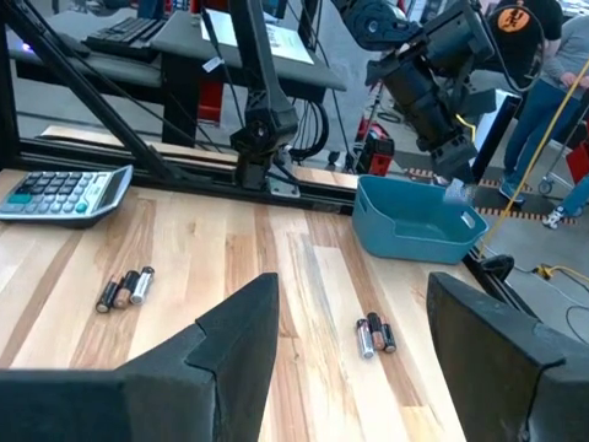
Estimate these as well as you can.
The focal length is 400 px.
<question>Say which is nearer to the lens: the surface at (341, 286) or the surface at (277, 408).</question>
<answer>The surface at (277, 408)</answer>
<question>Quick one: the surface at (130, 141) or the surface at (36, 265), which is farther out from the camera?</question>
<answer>The surface at (130, 141)</answer>
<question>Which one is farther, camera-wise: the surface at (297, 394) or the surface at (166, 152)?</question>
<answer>The surface at (166, 152)</answer>
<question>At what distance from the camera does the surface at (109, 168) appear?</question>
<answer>637 millimetres</answer>
